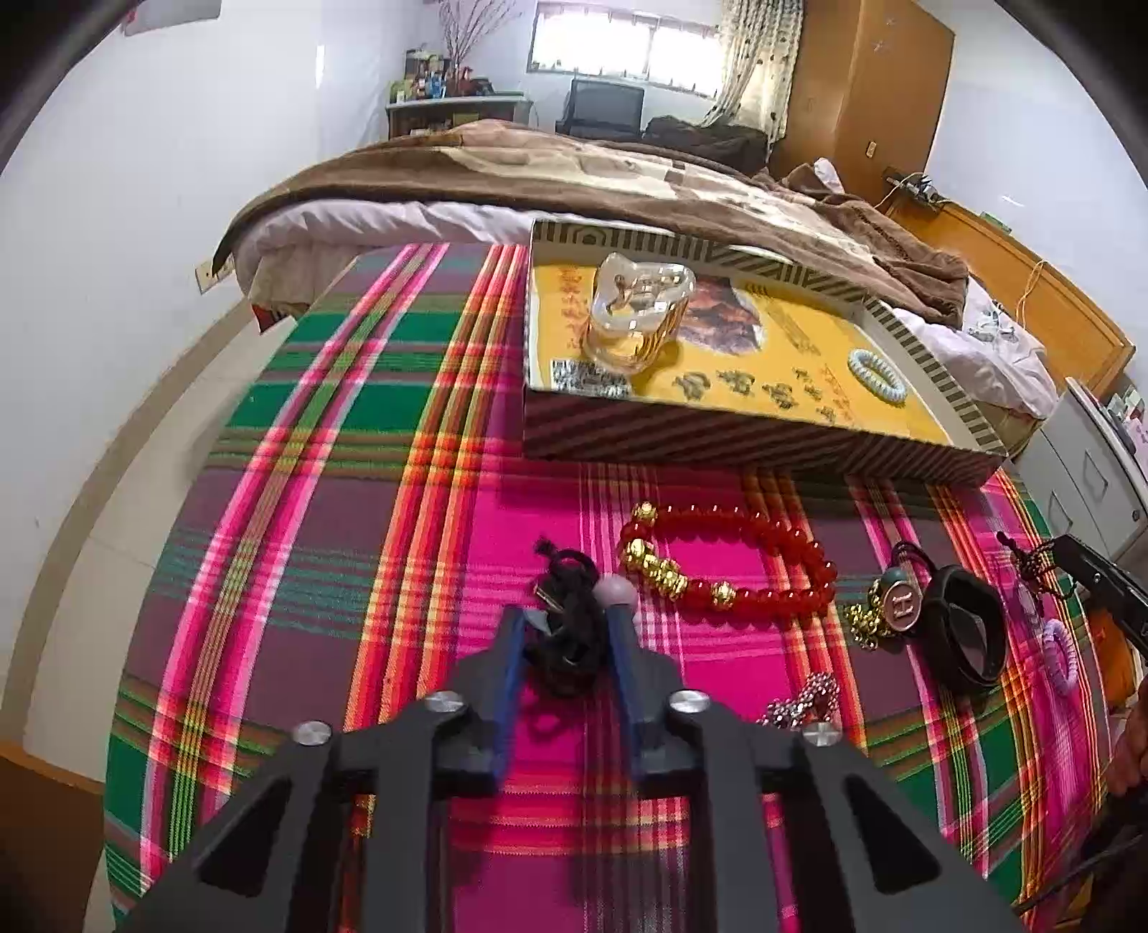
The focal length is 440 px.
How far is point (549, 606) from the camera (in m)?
0.129
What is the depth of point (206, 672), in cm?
10.2
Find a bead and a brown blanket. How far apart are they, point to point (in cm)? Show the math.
Bead: pixel (611, 591), depth ≈ 13.1 cm
Brown blanket: pixel (488, 160), depth ≈ 68.1 cm
Gap across the image ≈ 73.7 cm
Depth gap = 68.1 - 13.1 = 55.0 cm
Total distance = √(gap across the image² + depth gap²) = √(73.7² + 55.0²) = 92.0 cm
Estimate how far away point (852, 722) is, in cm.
11.8
